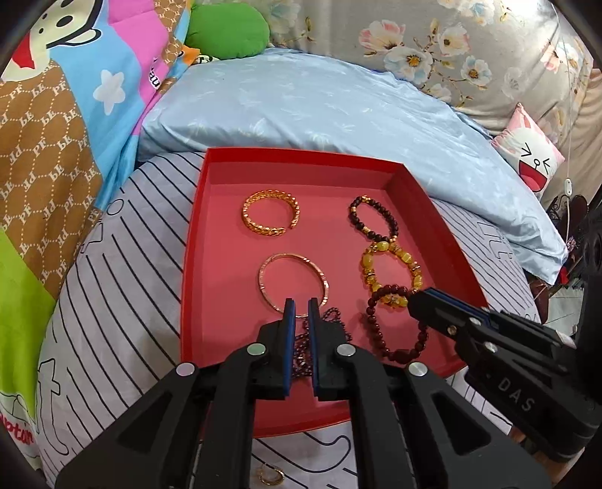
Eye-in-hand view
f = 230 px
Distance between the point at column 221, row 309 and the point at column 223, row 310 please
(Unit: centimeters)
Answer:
That's roughly 0.2 cm.
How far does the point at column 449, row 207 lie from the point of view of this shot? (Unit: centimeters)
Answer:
Looks like 31.8 cm.
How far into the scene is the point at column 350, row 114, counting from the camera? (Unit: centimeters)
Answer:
37.3 cm.
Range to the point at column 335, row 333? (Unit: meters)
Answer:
About 0.090 m.
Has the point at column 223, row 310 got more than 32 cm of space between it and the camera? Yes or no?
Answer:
no
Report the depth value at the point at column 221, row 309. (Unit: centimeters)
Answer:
The point at column 221, row 309 sits about 16.5 cm away.
